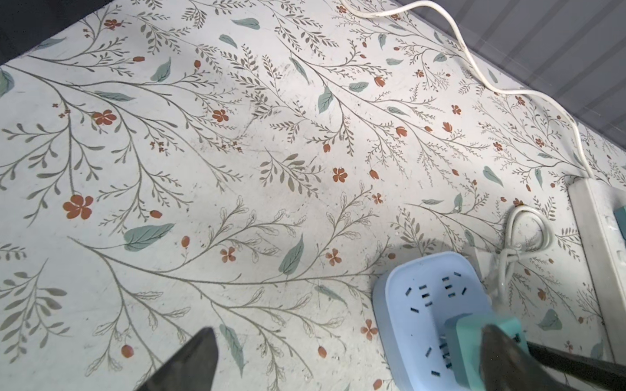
Q: In this picture, how far from the camera is the spot at (x=160, y=175), in cm?
A: Approximately 25.9 centimetres.
Q: For this image, is the camera closer to the spot at (x=464, y=151) or not, when compared with the spot at (x=317, y=202)? Return a boolean.
A: False
Q: Camera distance of the spot at (x=553, y=320), in cm?
A: Approximately 28.6 centimetres.
Q: Checking: how far is the spot at (x=394, y=8) from my camera right now, in cm?
A: Approximately 44.3 centimetres.
